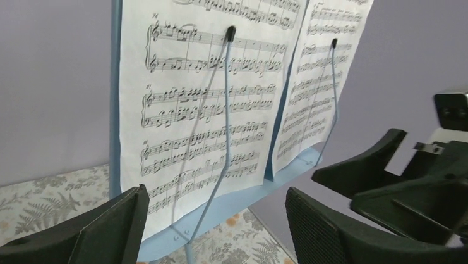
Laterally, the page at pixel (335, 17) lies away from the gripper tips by 15.3 centimeters to the right.
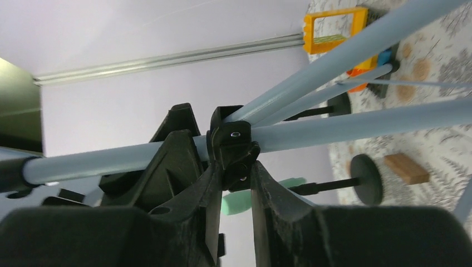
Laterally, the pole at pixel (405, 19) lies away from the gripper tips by 7.0 centimeters to the right.
